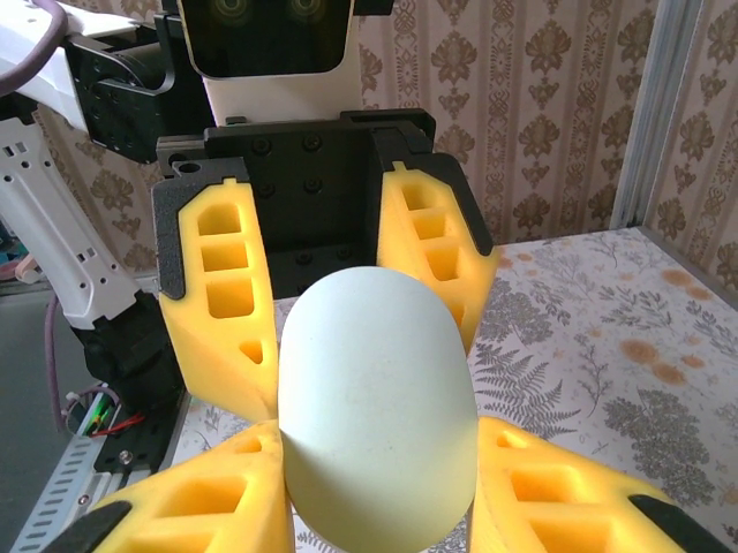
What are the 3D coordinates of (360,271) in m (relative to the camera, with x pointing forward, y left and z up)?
(0.104, 0.003, 0.001)

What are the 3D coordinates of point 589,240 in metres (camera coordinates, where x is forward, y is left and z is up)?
(0.750, -0.364, 0.060)

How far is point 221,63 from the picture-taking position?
0.12m

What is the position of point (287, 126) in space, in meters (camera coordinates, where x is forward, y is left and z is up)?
(0.146, 0.027, 0.049)

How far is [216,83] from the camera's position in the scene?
13.8 centimetres

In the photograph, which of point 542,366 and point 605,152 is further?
point 605,152

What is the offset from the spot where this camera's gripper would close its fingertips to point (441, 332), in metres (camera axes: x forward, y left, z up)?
(0.003, -0.013, 0.024)

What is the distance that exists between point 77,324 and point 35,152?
0.17 metres

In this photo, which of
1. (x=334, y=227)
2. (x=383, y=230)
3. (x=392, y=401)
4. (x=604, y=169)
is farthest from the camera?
(x=604, y=169)

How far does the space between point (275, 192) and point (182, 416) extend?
1.525ft

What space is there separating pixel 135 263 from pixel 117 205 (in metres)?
0.11

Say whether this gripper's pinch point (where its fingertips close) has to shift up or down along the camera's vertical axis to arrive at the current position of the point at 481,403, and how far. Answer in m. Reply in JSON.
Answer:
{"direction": "down", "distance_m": 0.107}

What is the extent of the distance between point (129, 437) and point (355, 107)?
0.49 metres

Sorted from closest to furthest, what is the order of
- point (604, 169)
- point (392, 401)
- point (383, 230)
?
point (392, 401), point (383, 230), point (604, 169)

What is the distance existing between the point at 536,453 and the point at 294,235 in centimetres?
11.2

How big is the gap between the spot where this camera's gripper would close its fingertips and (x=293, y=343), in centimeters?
2.8

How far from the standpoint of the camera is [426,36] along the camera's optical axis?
0.65 metres

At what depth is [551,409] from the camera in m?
0.48

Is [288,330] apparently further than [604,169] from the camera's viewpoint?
No

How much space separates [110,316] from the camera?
445mm

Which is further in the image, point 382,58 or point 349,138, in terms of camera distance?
point 382,58

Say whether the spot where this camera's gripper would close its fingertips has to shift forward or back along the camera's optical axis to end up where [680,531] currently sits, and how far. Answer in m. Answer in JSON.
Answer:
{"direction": "back", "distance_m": 0.039}

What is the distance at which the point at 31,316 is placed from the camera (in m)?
0.73

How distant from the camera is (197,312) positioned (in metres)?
0.10

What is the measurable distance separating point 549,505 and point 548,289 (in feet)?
2.09

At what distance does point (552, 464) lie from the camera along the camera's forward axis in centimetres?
7.1

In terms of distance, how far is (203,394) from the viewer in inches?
4.18
